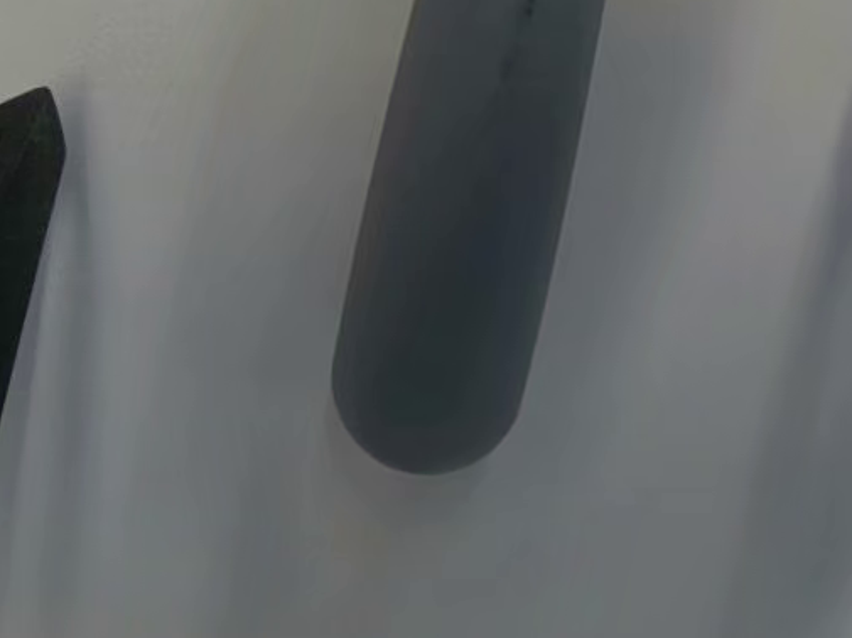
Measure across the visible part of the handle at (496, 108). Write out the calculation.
Physical size ~ 2.1 cm
Edges: (394, 87), (579, 126)
Apparent size = sqrt((579 - 394)**2 + (126 - 87)**2) = 189 px
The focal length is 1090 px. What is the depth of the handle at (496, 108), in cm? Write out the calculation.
Depth = focal length * physical size / apparent size = 1090 * 2.1 / 189 = 12.1 cm
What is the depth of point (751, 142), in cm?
13.9
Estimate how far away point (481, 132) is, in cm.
11.7
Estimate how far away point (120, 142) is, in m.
0.135
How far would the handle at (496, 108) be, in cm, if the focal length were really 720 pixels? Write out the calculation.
Depth = focal length * physical size / apparent size = 720 * 2.1 / 189 = 8.0 cm
